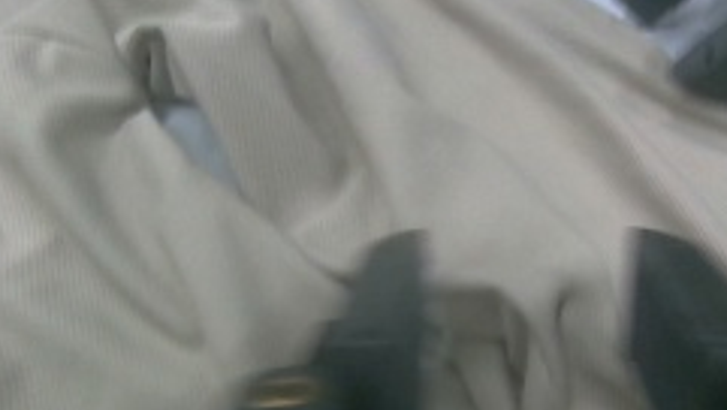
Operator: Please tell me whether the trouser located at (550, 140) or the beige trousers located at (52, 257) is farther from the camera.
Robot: The trouser.
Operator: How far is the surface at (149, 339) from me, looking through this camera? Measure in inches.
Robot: 4.4 inches.
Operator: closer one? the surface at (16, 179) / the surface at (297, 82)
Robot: The surface at (16, 179).
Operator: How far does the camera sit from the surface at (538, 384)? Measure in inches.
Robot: 4.4 inches.
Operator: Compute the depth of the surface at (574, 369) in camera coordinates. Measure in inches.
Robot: 4.6 inches.
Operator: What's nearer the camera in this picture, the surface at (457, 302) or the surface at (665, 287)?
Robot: The surface at (665, 287).
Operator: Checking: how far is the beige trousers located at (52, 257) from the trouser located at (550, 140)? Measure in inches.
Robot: 4.3 inches.
